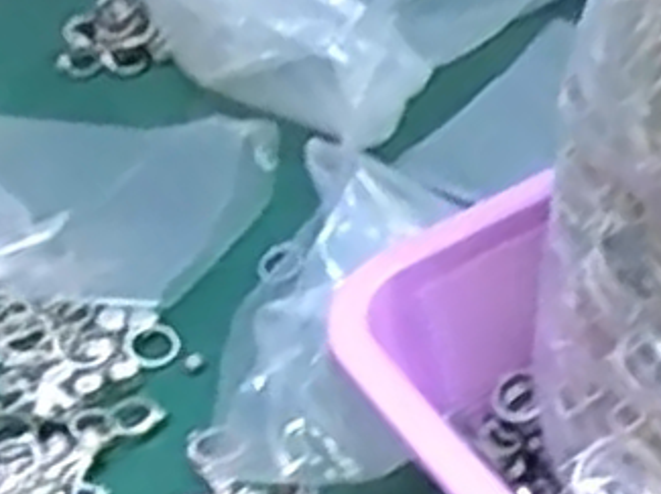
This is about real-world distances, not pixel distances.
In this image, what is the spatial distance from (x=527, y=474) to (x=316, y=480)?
7.5cm

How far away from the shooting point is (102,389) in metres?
0.540

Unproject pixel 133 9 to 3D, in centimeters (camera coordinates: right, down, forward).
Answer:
(-10.6, -12.8, 75.3)

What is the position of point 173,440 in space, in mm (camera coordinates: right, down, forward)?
(-60, 74, 521)

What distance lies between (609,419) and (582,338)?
27 millimetres

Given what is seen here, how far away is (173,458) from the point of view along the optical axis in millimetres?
513

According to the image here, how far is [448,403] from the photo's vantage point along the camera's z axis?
47.5 cm

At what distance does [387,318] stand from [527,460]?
0.071 m

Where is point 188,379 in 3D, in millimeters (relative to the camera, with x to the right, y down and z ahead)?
(-57, 53, 544)

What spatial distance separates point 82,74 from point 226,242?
200mm

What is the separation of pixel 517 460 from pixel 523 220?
84 mm

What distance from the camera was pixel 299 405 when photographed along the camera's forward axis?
504 millimetres

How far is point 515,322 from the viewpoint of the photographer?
478 mm

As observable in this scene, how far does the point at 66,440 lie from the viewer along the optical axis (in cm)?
52.2

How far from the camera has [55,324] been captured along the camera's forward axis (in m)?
0.574

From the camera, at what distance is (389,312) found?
1.507 ft

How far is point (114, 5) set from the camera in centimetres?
74.8
